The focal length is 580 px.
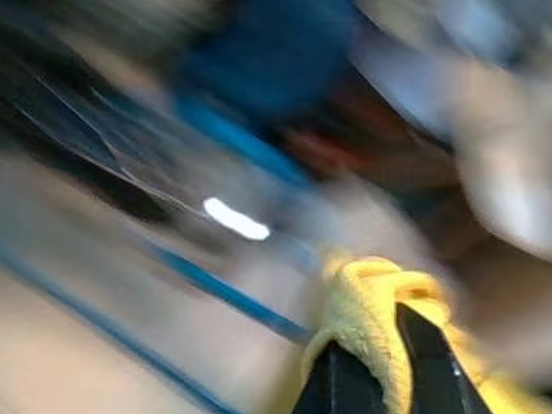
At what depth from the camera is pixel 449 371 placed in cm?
8.0

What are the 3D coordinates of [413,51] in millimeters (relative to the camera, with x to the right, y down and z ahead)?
(205, -231, 864)

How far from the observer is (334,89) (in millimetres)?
830

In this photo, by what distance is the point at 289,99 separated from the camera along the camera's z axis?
85.9 centimetres

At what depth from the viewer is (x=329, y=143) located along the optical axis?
0.90m

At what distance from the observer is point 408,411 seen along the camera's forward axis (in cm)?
7.6

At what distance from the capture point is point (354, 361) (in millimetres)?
85

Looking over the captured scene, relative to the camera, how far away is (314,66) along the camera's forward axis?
81.8 cm

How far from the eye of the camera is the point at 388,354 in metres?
0.08

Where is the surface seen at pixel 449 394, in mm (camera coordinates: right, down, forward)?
(24, 26, 77)
